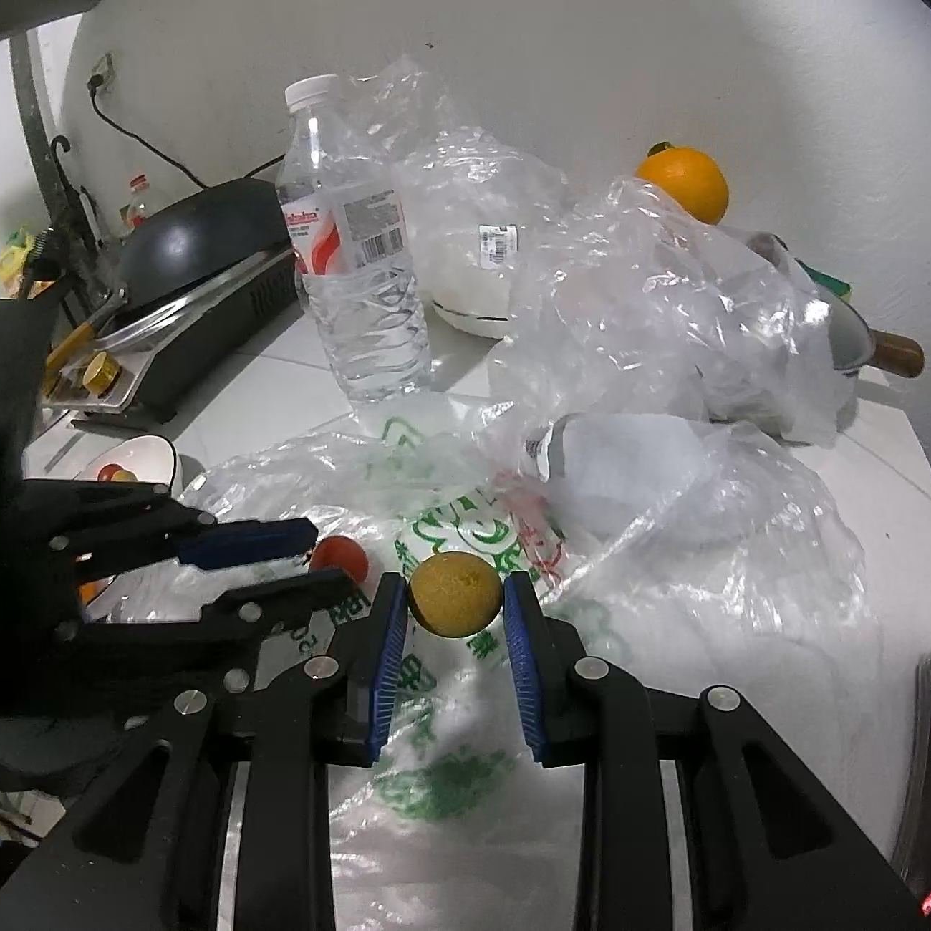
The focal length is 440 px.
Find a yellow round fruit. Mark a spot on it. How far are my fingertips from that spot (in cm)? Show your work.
Where the fingertips would meet: at (456, 589), depth ≈ 12.9 cm
Yellow round fruit: at (455, 595), depth ≈ 11.2 cm
Forward = object depth - fingertip depth = 11.2 - 12.9 = -1.7 cm
Right of the fingertips ≈ -0.1 cm
Down from the fingertips ≈ -0.3 cm
Straight-line distance = sqrt(forward^2 + right^2 + down^2) = sqrt((-1.7)^2 + (-0.1)^2 + (-0.3)^2) = 1.7 cm
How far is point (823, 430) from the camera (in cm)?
12.1
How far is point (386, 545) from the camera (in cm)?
22.1
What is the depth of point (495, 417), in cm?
18.5
